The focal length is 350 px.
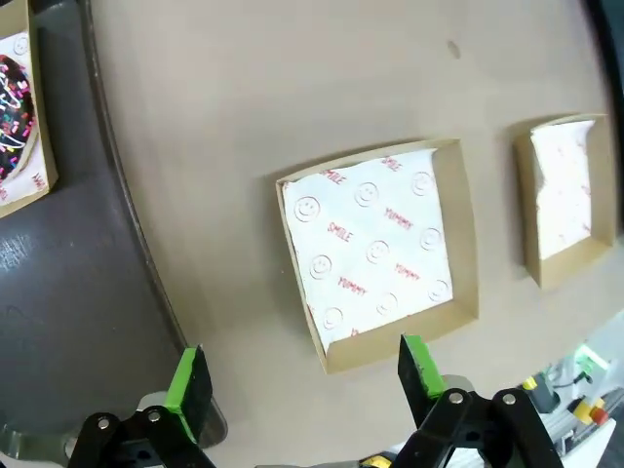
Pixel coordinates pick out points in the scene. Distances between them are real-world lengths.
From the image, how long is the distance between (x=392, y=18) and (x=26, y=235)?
0.318 m

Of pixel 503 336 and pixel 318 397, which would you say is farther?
pixel 503 336

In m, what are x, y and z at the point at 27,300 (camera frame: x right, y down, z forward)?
(-0.226, 0.050, 0.213)

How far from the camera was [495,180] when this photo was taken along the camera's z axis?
268 millimetres

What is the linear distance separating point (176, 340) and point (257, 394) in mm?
81

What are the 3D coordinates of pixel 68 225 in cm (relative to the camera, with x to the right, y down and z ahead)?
(-17.2, -0.9, 20.9)

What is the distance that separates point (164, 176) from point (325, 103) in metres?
0.120

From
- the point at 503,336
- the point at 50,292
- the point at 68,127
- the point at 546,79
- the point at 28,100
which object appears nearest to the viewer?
the point at 28,100

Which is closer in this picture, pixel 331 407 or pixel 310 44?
pixel 310 44

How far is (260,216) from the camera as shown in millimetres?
239

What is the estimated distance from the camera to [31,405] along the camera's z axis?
9.16 inches

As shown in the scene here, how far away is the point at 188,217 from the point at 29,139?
12.4 cm

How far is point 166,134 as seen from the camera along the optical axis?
0.215 metres

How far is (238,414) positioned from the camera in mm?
273

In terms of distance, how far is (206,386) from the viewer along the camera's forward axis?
0.401ft

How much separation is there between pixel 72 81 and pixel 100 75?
2.2 cm

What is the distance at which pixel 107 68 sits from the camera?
195mm

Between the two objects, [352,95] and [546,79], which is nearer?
[352,95]

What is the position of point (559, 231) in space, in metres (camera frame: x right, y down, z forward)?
(0.250, -0.007, 0.295)

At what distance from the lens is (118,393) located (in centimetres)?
24.5

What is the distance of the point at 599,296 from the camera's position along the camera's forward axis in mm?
335

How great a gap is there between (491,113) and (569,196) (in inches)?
5.22

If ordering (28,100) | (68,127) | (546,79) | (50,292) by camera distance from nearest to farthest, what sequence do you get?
(28,100) < (68,127) < (50,292) < (546,79)
